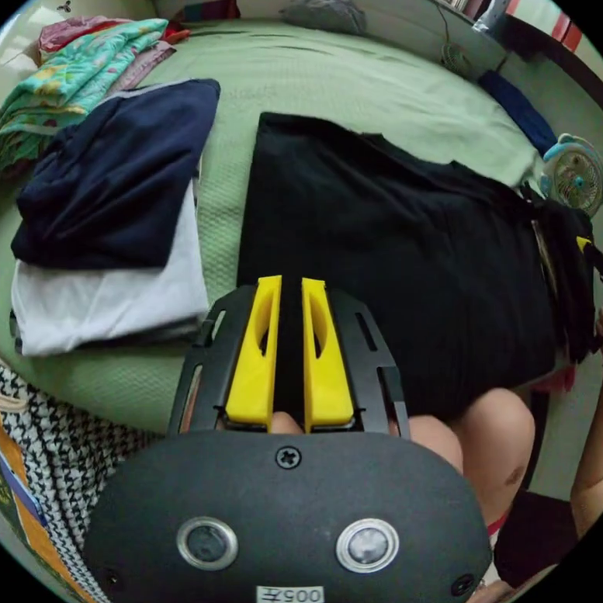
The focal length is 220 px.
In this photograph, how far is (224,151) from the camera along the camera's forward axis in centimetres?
25.2

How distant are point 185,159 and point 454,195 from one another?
0.412 m

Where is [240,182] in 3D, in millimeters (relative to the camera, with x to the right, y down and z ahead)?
(-77, -150, 244)

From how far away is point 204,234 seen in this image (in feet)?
0.762

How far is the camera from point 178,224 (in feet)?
0.684

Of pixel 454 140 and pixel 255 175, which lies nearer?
pixel 255 175

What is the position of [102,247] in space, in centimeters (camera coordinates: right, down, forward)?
(-22.2, -5.8, 17.6)

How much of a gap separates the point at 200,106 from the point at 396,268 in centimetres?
36.0

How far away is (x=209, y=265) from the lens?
22.8cm

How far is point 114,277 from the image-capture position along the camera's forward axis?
0.627 feet

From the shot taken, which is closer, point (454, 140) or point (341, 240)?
point (341, 240)

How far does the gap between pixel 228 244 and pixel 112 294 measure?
150 millimetres

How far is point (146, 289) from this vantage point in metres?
0.200

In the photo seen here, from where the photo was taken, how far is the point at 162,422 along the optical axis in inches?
8.21

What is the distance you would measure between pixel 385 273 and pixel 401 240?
55 millimetres

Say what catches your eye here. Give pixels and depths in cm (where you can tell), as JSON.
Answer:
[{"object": "green bed", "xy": [351, 82]}, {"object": "black t-shirt", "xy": [390, 248], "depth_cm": 25.7}]

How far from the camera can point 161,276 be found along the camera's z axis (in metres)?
0.203

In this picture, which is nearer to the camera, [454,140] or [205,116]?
[205,116]
